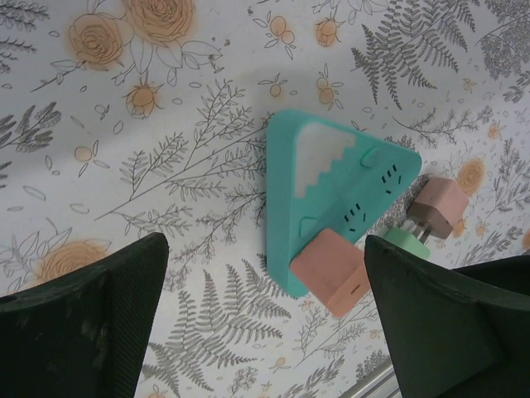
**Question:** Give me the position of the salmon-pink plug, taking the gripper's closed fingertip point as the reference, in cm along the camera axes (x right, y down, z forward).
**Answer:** [4.1, 2.5, 4.8]

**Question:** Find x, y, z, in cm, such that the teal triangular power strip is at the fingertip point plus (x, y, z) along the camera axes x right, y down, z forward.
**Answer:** [4.2, -2.7, 6.7]

